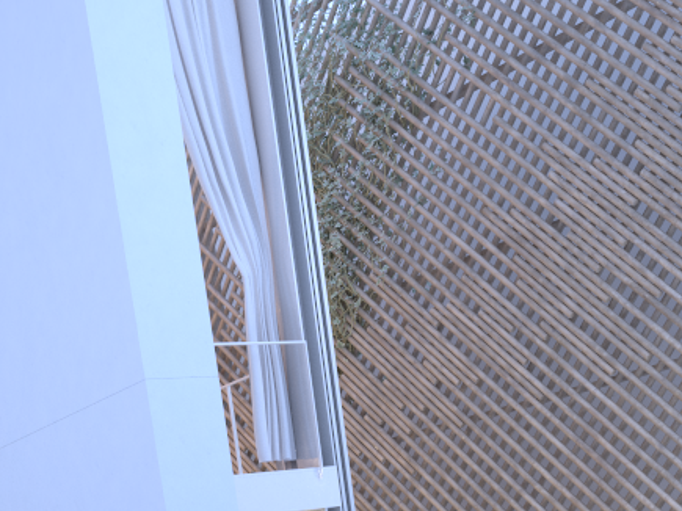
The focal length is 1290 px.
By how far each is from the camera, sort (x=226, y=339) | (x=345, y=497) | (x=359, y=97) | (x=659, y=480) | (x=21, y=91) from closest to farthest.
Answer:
(x=21, y=91)
(x=345, y=497)
(x=659, y=480)
(x=359, y=97)
(x=226, y=339)

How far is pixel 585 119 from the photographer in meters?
7.01

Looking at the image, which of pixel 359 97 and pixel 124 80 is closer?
pixel 124 80

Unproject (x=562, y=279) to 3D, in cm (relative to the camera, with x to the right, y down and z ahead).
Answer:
(108, 13, 703)

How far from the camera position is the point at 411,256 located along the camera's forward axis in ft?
25.6

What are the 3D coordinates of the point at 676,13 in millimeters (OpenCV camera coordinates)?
(1429, -916, 6734)

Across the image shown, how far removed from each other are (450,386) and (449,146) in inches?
45.1

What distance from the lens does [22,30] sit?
3336 mm

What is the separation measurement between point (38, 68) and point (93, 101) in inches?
10.0

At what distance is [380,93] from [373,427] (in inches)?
65.2

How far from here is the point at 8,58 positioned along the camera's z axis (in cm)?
340

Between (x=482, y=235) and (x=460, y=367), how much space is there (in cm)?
63

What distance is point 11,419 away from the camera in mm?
3464

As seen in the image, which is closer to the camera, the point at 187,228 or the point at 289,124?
the point at 187,228

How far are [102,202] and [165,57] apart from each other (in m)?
0.33

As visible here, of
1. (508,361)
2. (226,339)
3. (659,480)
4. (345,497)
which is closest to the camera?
(345,497)

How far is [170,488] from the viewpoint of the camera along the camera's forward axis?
9.53ft

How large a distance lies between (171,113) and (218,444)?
0.68m

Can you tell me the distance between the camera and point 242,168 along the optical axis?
5.89 m

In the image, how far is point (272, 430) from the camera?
5.63 m

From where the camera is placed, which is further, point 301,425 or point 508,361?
point 508,361

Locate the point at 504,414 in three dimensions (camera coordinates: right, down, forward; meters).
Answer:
(0.86, 0.76, 7.17)

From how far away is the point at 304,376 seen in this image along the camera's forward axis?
18.6ft
